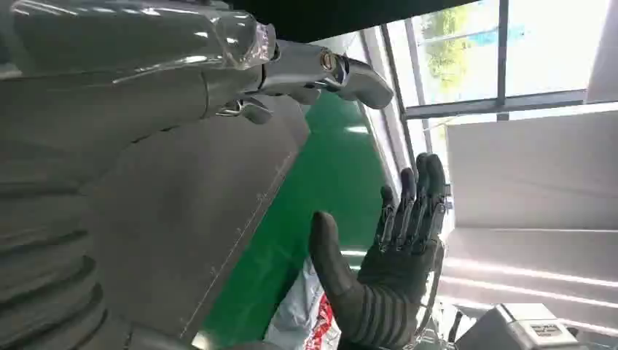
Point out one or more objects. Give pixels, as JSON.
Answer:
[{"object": "pale wall panel", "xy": [532, 175]}]

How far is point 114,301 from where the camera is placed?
225 mm
